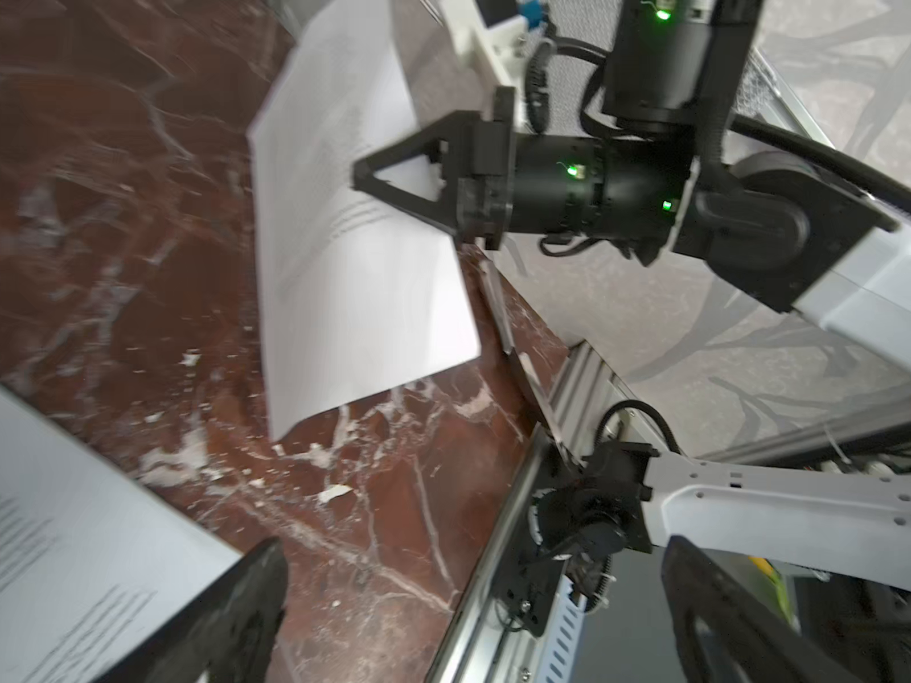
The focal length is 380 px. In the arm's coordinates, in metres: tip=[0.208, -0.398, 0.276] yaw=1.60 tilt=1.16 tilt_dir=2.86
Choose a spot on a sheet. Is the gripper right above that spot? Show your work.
Sheet: pixel (343, 266)
Where the gripper would land: (256, 600)
Offset right in the image: about -0.024 m (as if seen from straight overhead; perspective puts the point's pixel right of the landing spot)
Offset up in the image: about 0.169 m
Image right, in the arm's axes = (cos(yaw), sin(yaw)) = (cos(1.60), sin(1.60)) = (-0.029, 1.000)
Image up, in the arm's axes = (-sin(yaw), cos(yaw)) = (-1.000, -0.029)
Move = offset right * image right + offset up * image up = -0.024 * (-0.029, 1.000) + 0.169 * (-1.000, -0.029) = (-0.168, -0.029) m
New position = tip + move = (0.208, -0.398) + (-0.168, -0.029) = (0.040, -0.427) m
Distance to move = sqrt((-0.168)^2 + (-0.029)^2) = 0.170 m
Lined up (within 0.02 m)? 0.170 >= 0.02, so no
